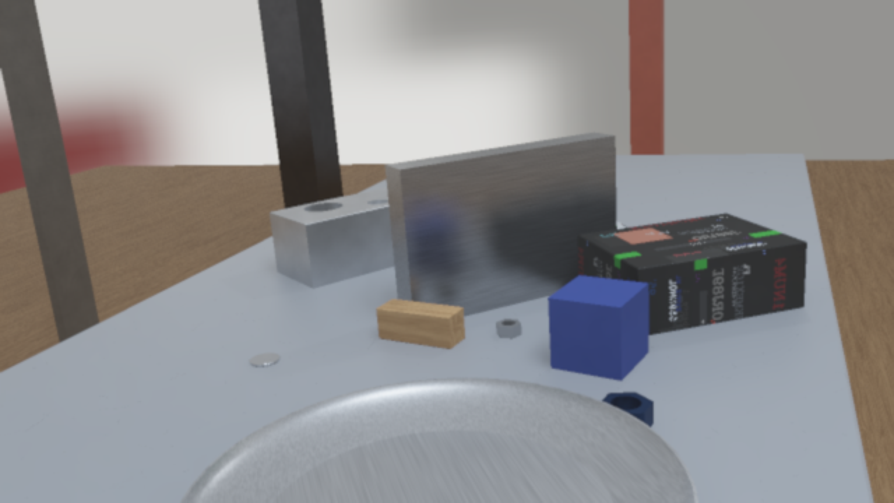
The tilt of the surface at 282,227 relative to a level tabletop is 90 degrees.
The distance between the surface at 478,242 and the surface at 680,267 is 14.9cm.
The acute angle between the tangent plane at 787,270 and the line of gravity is 0 degrees.
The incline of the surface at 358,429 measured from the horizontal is 20 degrees.
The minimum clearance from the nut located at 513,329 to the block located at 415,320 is 2.3cm.
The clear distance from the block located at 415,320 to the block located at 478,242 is 0.5cm.
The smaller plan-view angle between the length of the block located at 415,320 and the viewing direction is 59 degrees.
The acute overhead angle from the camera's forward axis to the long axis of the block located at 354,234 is 55 degrees.
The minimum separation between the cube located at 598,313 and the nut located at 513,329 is 4.4cm.
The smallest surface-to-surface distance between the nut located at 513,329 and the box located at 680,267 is 6.9cm.
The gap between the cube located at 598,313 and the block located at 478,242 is 9.2cm.
